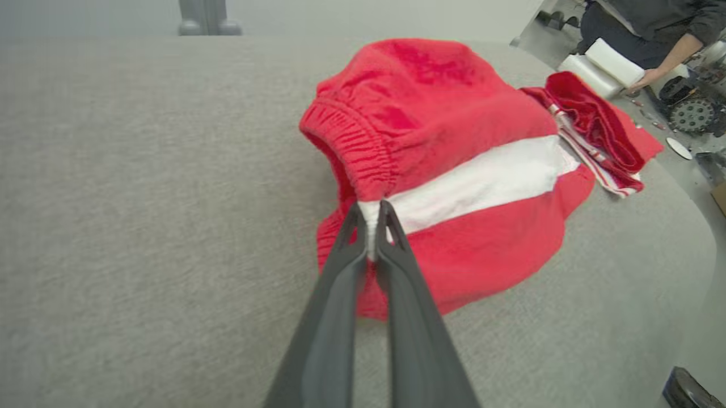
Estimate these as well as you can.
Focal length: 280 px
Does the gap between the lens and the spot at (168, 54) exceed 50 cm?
no
